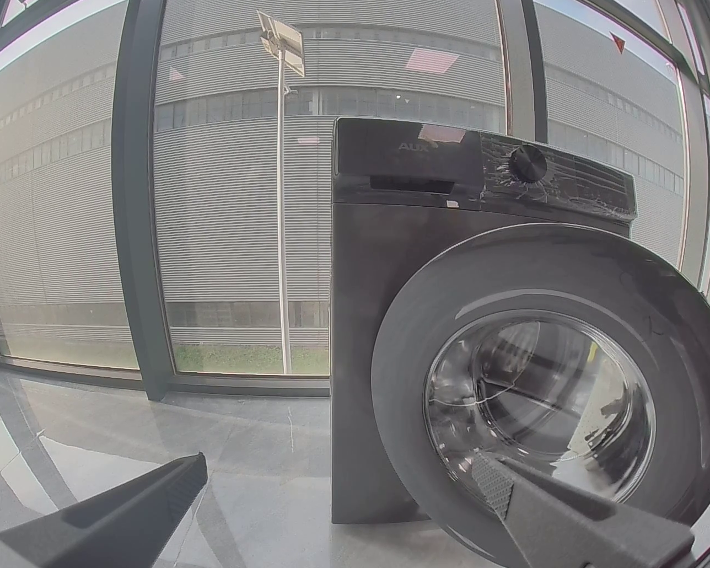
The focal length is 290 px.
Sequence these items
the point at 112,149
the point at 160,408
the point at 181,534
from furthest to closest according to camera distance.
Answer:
the point at 160,408, the point at 112,149, the point at 181,534

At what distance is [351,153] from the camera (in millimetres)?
369

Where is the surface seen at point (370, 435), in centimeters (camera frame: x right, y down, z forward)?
(3.1, 27.0, 46.8)

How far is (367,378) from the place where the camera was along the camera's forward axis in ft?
1.45

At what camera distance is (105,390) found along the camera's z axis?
0.97m

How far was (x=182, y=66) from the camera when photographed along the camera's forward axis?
0.85 m

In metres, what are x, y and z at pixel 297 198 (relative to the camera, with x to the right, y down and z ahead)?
(-0.201, -0.308, 0.998)

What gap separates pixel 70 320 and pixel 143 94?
42.01 inches

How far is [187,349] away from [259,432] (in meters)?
0.51

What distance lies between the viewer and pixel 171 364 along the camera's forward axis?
106.7 centimetres

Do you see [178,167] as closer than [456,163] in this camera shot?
No

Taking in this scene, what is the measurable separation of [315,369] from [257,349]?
25.6 cm

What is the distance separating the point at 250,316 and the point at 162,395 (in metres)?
0.52

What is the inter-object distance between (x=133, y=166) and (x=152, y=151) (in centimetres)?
12.2

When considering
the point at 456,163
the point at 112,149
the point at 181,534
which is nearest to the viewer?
the point at 456,163

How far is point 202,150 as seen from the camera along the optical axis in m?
0.93

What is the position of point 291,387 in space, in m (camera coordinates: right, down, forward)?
(-0.254, 0.414, 1.079)

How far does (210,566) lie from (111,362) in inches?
43.29

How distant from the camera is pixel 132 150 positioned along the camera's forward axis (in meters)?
0.80

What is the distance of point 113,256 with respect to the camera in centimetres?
95.1

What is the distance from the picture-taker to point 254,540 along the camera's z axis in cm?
47.6

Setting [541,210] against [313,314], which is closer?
[541,210]
